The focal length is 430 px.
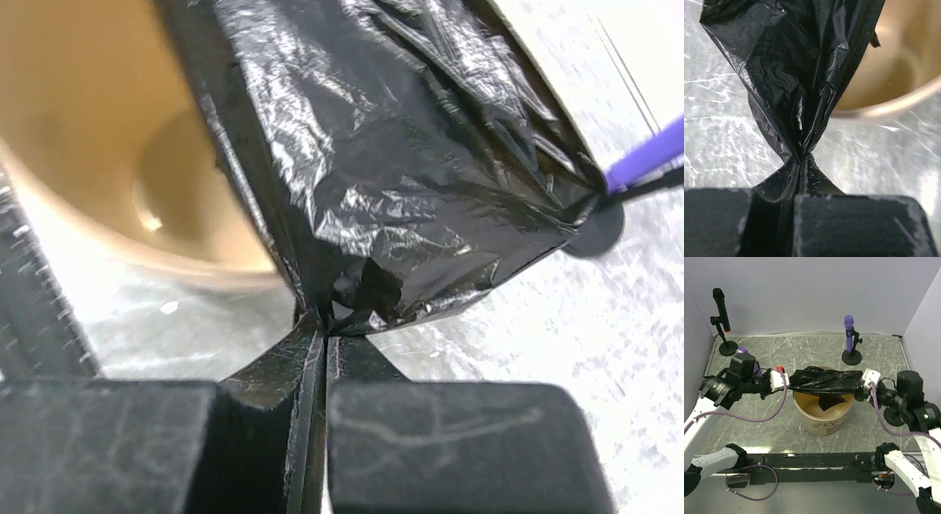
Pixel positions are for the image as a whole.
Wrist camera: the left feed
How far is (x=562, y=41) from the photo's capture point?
0.56 metres

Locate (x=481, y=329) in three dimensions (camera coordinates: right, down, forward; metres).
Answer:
(0.151, 0.079, 0.465)

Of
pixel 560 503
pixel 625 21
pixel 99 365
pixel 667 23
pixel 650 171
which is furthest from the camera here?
pixel 625 21

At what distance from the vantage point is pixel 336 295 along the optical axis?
129 mm

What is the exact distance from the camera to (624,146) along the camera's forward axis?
0.56 meters

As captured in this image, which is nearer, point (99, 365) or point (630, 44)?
point (99, 365)

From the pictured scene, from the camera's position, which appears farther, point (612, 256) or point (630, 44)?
point (630, 44)

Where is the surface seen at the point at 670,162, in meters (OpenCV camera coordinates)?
(0.321, -0.092, 0.415)

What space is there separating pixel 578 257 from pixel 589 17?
0.34 metres

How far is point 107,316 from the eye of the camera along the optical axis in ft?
1.24

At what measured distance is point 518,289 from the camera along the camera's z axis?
48.3 centimetres

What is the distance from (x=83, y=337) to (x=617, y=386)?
1.848ft

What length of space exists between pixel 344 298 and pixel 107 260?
331 millimetres

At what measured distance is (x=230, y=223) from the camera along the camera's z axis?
415 millimetres

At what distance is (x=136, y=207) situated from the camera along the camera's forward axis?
37.2 centimetres

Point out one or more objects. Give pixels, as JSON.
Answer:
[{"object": "bin", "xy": [85, 135]}, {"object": "bag", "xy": [395, 157]}]

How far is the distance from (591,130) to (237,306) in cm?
49.0

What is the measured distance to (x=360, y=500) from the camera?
2.9cm
